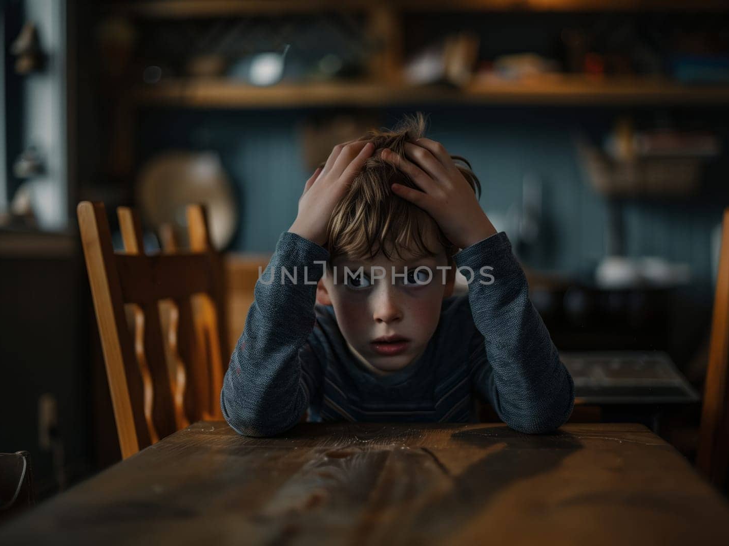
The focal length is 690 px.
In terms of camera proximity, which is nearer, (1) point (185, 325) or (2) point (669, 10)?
(1) point (185, 325)

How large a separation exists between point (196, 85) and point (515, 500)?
2730 millimetres

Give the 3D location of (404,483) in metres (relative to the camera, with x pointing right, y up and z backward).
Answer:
(0.03, -0.16, -0.54)

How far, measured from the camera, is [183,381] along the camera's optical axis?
1.05 meters

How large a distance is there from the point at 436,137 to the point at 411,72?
382mm

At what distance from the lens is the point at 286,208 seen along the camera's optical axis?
3.20 m

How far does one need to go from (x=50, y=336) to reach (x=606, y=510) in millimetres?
2404

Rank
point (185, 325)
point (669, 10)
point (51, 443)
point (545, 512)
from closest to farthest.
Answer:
point (545, 512), point (185, 325), point (51, 443), point (669, 10)

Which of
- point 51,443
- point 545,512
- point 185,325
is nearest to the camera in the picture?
point 545,512

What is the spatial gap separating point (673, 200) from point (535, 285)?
0.89 meters

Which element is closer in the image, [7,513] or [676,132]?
[7,513]

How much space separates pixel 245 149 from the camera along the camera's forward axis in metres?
3.20

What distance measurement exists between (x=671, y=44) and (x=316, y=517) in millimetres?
3068

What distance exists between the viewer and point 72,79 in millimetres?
2694

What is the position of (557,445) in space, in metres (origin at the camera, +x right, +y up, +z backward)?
(0.19, -0.17, -0.68)

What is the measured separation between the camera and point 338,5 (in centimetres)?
288

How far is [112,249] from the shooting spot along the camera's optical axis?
866mm

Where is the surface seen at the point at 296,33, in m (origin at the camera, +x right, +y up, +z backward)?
(-0.31, 1.09, -3.14)

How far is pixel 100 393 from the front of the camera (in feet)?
8.84

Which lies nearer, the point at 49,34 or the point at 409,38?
the point at 49,34

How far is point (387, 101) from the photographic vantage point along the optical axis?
9.63 ft

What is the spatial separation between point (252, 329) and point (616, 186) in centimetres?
253

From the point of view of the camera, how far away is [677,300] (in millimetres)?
3033
